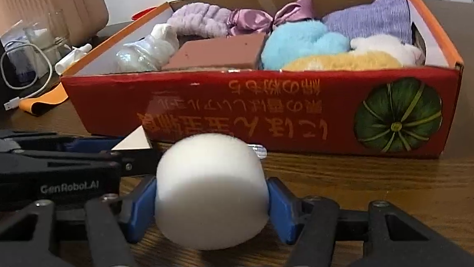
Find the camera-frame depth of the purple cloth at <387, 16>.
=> 268 millimeters
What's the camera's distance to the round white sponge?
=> 115 millimeters
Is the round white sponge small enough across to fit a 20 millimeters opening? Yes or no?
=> No
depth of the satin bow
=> 360 millimeters
